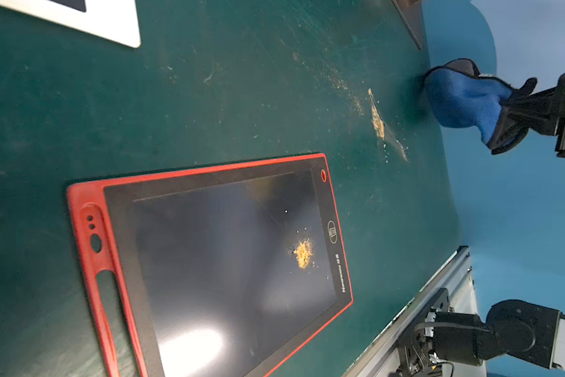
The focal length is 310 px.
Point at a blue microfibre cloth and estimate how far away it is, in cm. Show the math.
Position in the image: (465, 99)
Endpoints: (424, 82), (500, 114)
Span in pixels = √((500 - 424)² + (114 - 82)²) = 82 px
Real span ≈ 12.7 cm
Distance from the camera = focal length × real span / span in pixels = 310 × 12.7 / 82 = 48.0 cm
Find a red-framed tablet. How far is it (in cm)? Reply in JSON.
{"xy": [217, 245], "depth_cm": 20.5}
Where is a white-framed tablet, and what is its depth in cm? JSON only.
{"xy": [96, 10], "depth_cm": 16.2}
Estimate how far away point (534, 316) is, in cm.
35.6
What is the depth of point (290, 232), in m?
0.259
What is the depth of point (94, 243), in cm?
15.2
